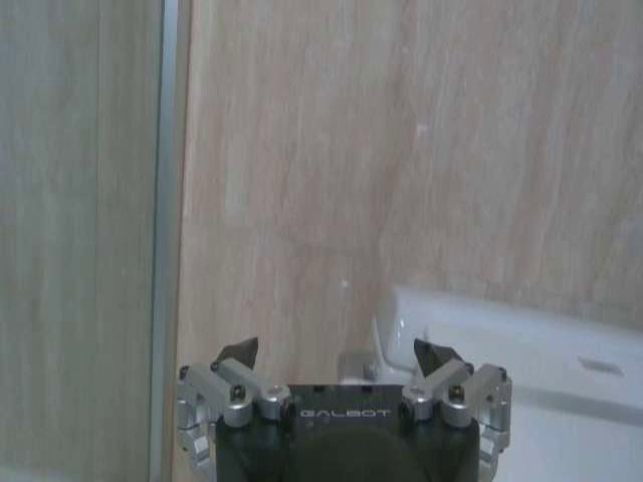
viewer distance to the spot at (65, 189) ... 56 cm
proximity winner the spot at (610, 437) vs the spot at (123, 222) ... The spot at (610, 437)
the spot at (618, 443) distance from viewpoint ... 28 cm
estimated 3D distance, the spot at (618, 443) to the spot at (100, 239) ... 72 cm
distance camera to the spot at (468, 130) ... 53 cm
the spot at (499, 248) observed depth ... 56 cm
